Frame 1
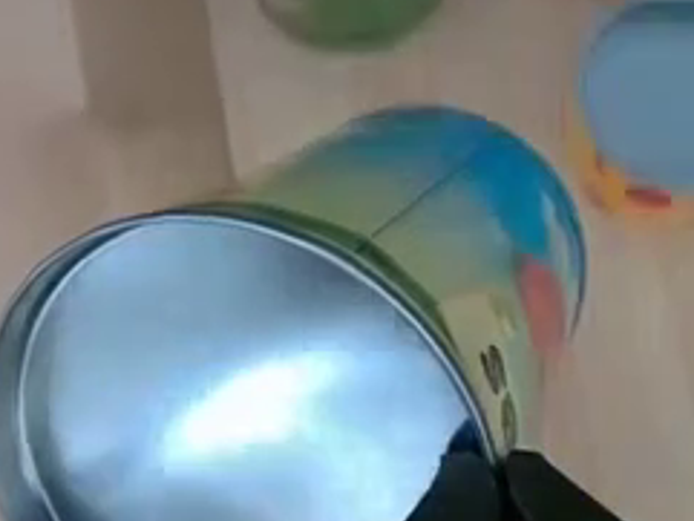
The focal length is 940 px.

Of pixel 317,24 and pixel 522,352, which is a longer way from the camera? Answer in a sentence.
Between pixel 317,24 and pixel 522,352, the greater distance from the camera belongs to pixel 317,24.

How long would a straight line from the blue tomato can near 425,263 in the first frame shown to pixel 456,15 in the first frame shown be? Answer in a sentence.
The Euclidean distance from the blue tomato can near 425,263 in the first frame shown to pixel 456,15 in the first frame shown measures 22 centimetres.

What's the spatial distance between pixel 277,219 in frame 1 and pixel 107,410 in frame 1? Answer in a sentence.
The actual distance between pixel 277,219 in frame 1 and pixel 107,410 in frame 1 is close to 4 centimetres.

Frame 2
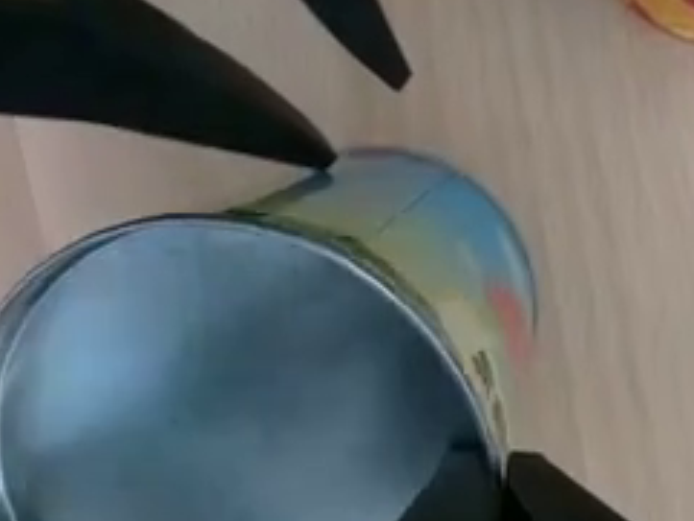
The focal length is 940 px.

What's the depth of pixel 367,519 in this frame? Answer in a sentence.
The depth of pixel 367,519 is 12 centimetres.

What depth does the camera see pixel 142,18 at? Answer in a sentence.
From the viewpoint of this photo, pixel 142,18 is 14 centimetres away.

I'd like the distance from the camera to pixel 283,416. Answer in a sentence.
As far as I can tell, pixel 283,416 is 12 centimetres from the camera.

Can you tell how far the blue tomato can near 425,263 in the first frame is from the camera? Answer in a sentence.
The camera sees the blue tomato can near 425,263 in the first frame at a depth of 11 centimetres.

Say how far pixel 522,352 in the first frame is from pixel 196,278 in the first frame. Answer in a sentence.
The direct distance between pixel 522,352 in the first frame and pixel 196,278 in the first frame works out to 4 centimetres.

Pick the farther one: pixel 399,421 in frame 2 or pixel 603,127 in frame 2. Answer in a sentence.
Between pixel 399,421 in frame 2 and pixel 603,127 in frame 2, the greater distance from the camera belongs to pixel 603,127 in frame 2.

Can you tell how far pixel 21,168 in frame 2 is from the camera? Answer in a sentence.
The camera's distance to pixel 21,168 in frame 2 comes out to 27 centimetres.

